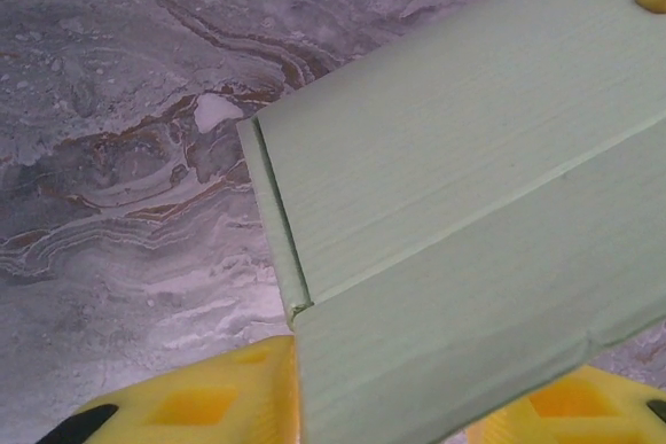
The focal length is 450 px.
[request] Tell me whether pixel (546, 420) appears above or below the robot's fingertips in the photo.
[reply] Pixel (546, 420) appears below the robot's fingertips in the photo.
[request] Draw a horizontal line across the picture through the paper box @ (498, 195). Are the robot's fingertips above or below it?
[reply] In the picture, the robot's fingertips are below the paper box @ (498, 195).
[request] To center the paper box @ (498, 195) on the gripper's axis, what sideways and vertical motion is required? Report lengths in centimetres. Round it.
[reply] Move 2 cm right and 3 cm up.
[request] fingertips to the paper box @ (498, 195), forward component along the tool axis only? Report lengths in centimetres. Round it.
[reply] Roughly 1 cm ahead of the tips.
